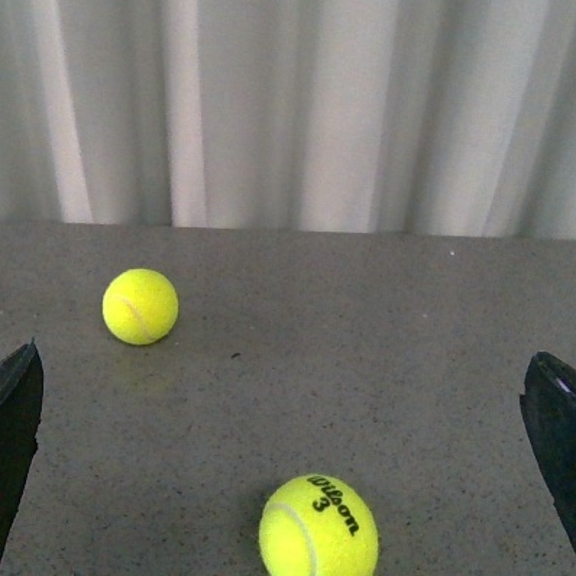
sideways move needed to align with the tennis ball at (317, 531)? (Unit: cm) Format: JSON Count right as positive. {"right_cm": 4.1}
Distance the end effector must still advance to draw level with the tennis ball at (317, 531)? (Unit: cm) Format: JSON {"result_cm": 11.3}
